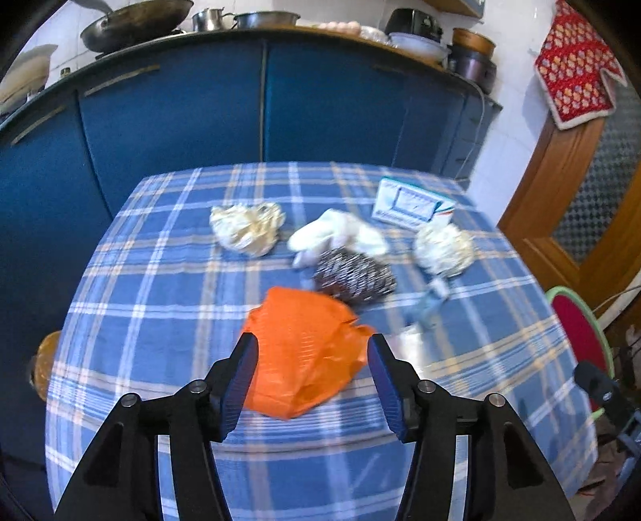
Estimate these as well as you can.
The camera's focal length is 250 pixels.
The spot at x=443, y=95 sits 62.6 cm from the camera.
Between the spot at x=353, y=400 and the spot at x=132, y=255, the one closer to the camera is the spot at x=353, y=400.
The spot at x=472, y=95 sits 67.8 cm from the camera.
The actual distance between the spot at x=443, y=95 and the spot at x=221, y=236 is close to 92.0 cm.
